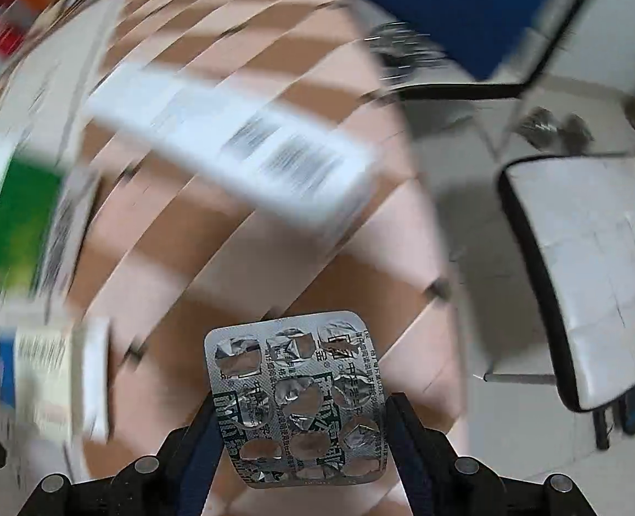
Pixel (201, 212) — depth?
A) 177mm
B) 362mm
A
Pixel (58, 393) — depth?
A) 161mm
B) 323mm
A
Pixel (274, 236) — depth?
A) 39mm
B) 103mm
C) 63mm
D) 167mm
D
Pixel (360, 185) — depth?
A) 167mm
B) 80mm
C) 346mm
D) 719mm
A
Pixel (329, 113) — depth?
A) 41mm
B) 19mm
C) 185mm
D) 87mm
C
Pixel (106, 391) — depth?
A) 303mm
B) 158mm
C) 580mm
B
